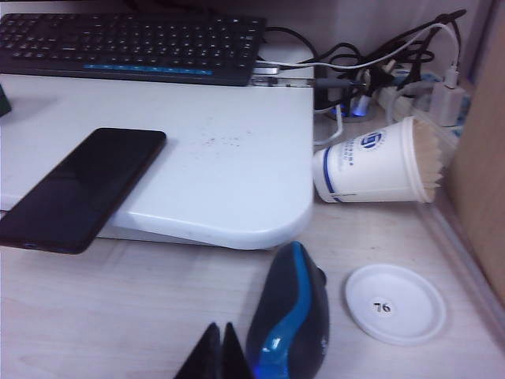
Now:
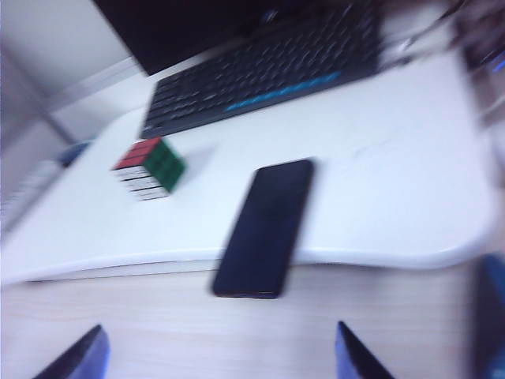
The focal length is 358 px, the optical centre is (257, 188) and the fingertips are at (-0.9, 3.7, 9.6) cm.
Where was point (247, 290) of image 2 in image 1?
[38, 240]
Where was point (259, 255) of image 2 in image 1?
[70, 207]
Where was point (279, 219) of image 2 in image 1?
[109, 177]
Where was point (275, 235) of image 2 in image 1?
[99, 191]
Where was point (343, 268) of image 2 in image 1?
[164, 248]
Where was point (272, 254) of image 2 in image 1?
[88, 209]
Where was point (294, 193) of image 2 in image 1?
[135, 157]
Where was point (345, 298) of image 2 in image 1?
[160, 277]
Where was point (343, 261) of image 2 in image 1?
[164, 233]
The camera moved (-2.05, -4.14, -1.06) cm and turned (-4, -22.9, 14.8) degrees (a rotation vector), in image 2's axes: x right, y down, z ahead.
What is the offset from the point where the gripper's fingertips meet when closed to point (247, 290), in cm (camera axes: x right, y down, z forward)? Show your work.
Match in image 1: (38, 240)
Lens distortion: small
Corrected for the turn = (38, 240) rotated by (4, 22.9, -14.8) degrees = (217, 239)
Disparity in y = 239 − 290 = -51 px
Pixels from centre = 239 − 188 = 51 px
Depth = (focal length × move down − pixels from centre × move ahead) / disparity = (358 × (-4.14) − 51 × (-1.06)) / (-51) = (-1482.12 − (-54.06)) / (-51) = -1428.06 / (-51) = 28.0 cm
Right of the camera = (x − centre x) × depth / focal length = (247 − 257) × 28.0 / 358 = -0.8 cm
Down from the camera = (y − centre y) × depth / focal length = (290 − 188) × 28.0 / 358 = 8.0 cm
Offset = (right, down, depth) − fingertips = (-0.8, 8.0, 28.0) − (-0.9, 3.7, 9.6) = (0.1, 4.3, 18.4) cm
If I closed now, would that point be between the fingertips? no
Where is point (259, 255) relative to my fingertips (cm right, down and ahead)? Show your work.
Match in image 1: (70, 207)
Lens distortion: small
Corrected for the turn = (70, 207) rotated by (4, 22.9, -14.8) degrees = (233, 206)
Disparity in y = 206 − 255 = -49 px
Pixels from centre = 206 − 188 = 18 px
Depth = (focal length × move down − pixels from centre × move ahead) / disparity = (358 × (-4.14) − 18 × (-1.06)) / (-49) = (-1482.12 − (-19.08)) / (-49) = -1463.04 / (-49) = 29.9 cm
Right of the camera = (x − centre x) × depth / focal length = (259 − 257) × 29.9 / 358 = 0.2 cm
Down from the camera = (y − centre y) × depth / focal length = (255 − 188) × 29.9 / 358 = 5.6 cm
Offset = (right, down, depth) − fingertips = (0.2, 5.6, 29.9) − (-0.9, 3.7, 9.6) = (1.1, 1.9, 20.3) cm
If I closed now, would that point be between the fingertips? no
